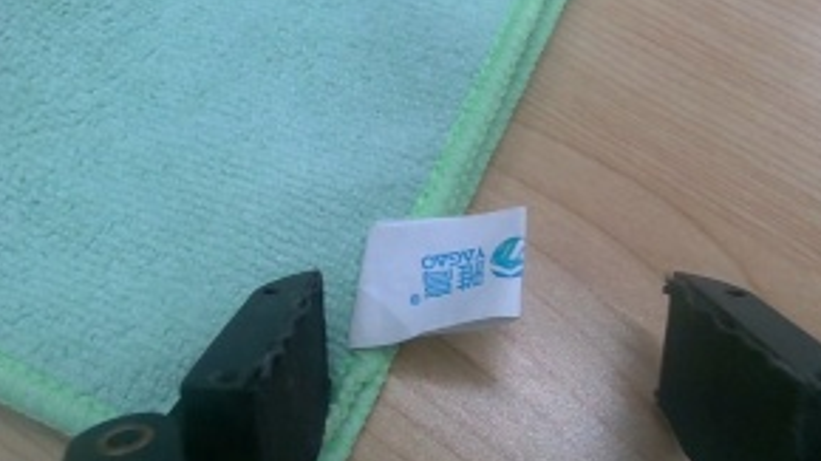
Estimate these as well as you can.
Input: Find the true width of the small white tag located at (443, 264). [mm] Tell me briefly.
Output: About 21mm, judging by the image.
